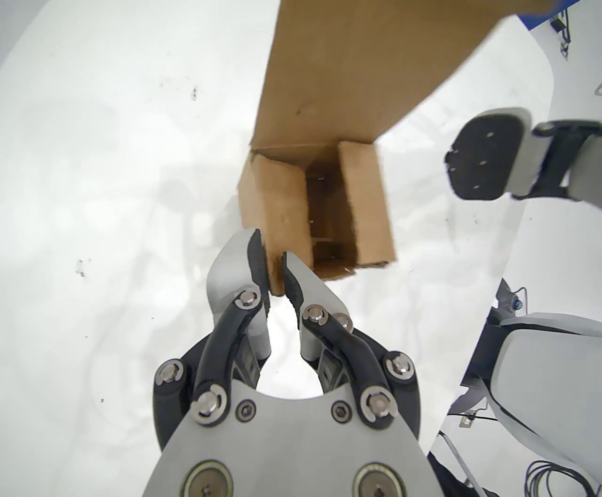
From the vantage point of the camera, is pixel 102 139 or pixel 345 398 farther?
pixel 102 139

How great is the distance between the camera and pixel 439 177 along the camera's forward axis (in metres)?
0.273

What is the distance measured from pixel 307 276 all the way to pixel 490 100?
1.323 feet

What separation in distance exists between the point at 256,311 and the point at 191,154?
0.560 ft

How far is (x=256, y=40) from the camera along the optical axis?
0.202 meters

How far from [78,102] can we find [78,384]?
0.232m

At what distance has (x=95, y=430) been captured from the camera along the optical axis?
0.178 m

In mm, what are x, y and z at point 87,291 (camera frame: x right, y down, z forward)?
(-168, 30, 176)

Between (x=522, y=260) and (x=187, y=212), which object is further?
(x=522, y=260)

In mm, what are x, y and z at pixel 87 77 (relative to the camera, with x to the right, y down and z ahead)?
(-168, -145, 166)

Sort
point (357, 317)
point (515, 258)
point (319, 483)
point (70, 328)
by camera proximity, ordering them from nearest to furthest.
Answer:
point (319, 483) → point (70, 328) → point (357, 317) → point (515, 258)

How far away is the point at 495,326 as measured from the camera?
67.6 centimetres

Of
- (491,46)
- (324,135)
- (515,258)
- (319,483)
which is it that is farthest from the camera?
(515,258)

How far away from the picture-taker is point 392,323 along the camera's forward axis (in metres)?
0.263

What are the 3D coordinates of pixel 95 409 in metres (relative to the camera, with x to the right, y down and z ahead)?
(-0.170, 0.133, 0.178)

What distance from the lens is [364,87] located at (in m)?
0.088

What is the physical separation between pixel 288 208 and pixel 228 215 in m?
0.097

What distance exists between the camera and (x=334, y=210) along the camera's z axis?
0.148 m

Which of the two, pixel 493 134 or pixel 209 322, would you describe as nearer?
pixel 493 134

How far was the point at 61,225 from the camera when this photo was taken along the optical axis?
16.8 cm

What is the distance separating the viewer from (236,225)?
207mm

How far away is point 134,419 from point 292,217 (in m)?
0.226

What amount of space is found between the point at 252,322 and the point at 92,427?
22.2cm
